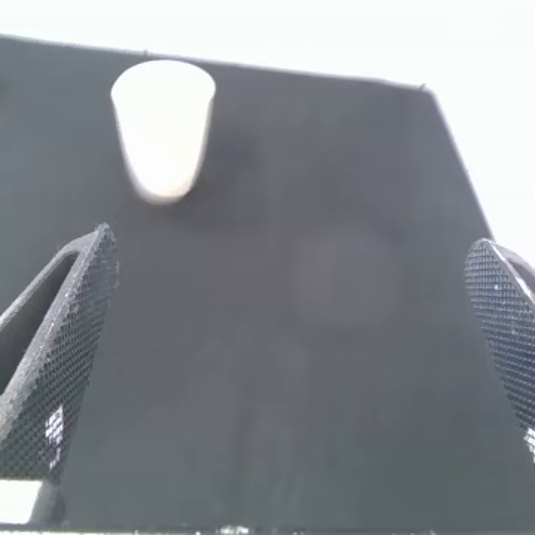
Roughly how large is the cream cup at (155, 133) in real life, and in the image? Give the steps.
Actual size ≈ 12.7 cm
Edges: (145, 200), (168, 59)
Size in pixels = √((168 − 145)² + (200 − 59)²) = 143 px
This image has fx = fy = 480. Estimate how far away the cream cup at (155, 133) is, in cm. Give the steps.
Depth = focal length × actual size / size in pixels = 480 × 12.7 / 143 = 42.6 cm
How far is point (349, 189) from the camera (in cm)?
50.6
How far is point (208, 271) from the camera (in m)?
0.41
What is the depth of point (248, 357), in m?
0.36
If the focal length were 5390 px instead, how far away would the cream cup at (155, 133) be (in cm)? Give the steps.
Depth = focal length × actual size / size in pixels = 5390 × 12.7 / 143 = 478.7 cm
